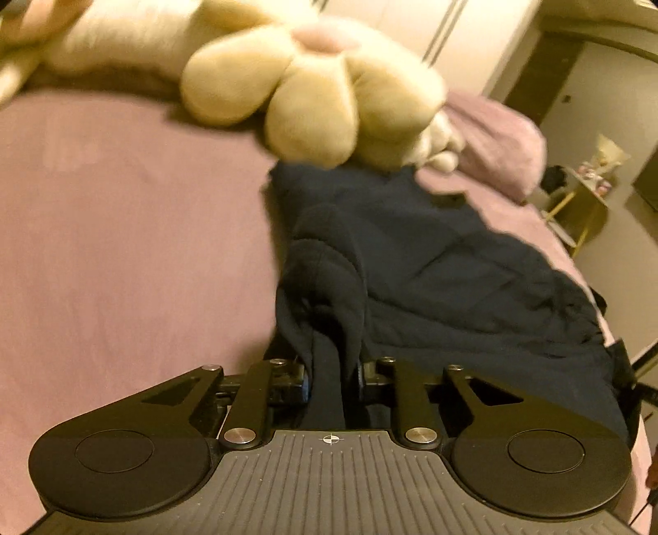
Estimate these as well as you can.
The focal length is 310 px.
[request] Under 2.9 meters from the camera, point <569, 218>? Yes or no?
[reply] Yes.
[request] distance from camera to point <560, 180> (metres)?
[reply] 1.92 meters.
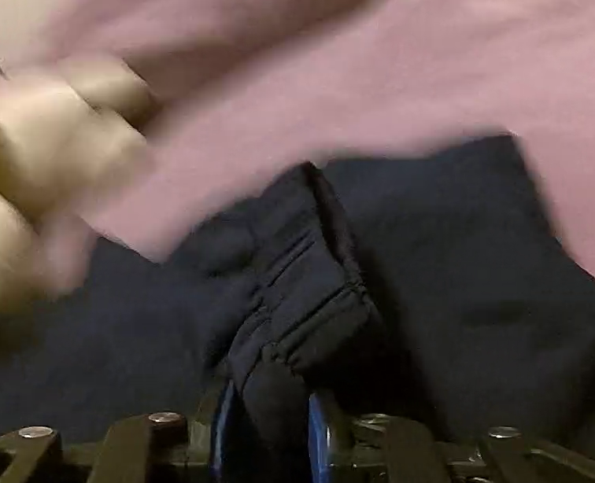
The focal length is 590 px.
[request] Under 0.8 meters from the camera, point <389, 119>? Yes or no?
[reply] Yes.
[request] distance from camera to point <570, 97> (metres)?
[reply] 0.32 meters.
